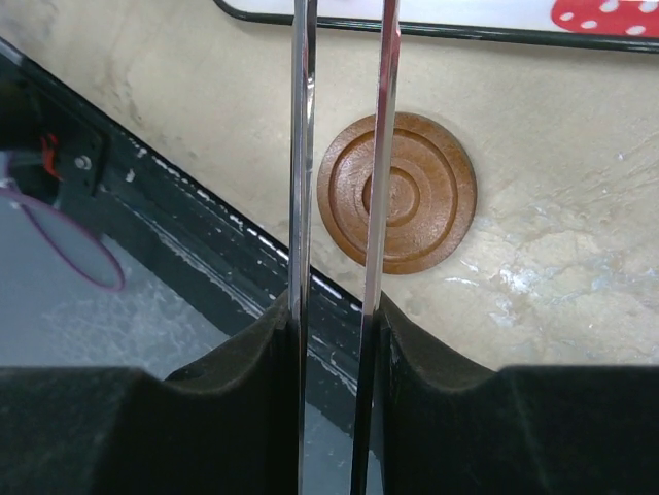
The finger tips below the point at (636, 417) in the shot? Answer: no
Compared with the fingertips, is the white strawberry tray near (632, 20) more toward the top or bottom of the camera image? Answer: top
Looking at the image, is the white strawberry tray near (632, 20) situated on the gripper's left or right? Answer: right
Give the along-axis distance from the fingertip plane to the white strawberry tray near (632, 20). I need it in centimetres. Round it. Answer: 13
